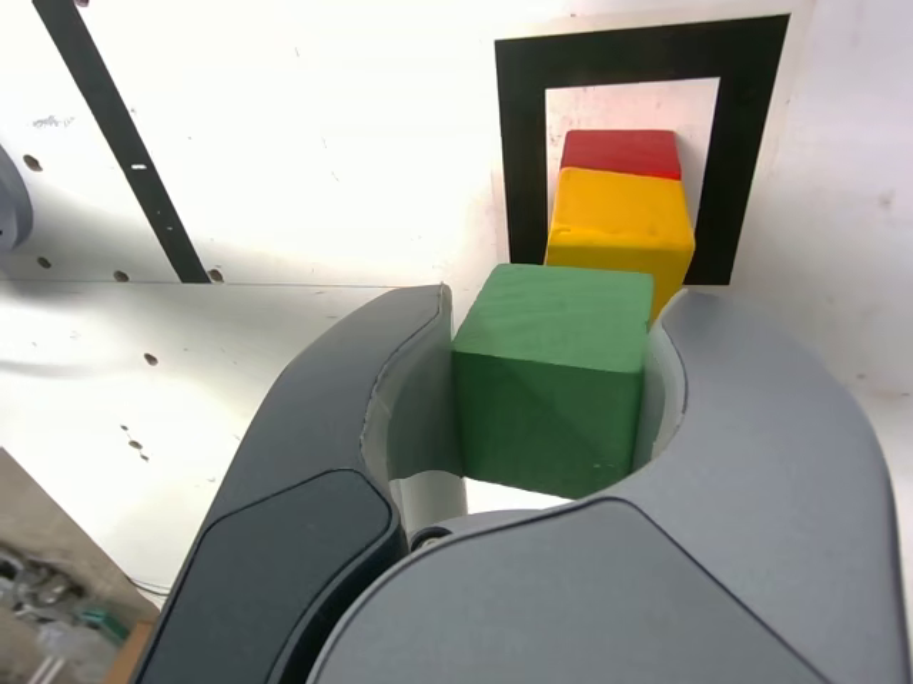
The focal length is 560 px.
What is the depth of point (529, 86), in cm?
21.1
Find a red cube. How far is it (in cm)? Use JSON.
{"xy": [621, 150], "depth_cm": 19.8}
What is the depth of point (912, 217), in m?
0.213
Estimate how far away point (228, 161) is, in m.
0.259
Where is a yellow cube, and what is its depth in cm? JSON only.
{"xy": [621, 230], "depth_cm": 15.8}
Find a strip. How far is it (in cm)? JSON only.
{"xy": [121, 143], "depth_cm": 26.4}
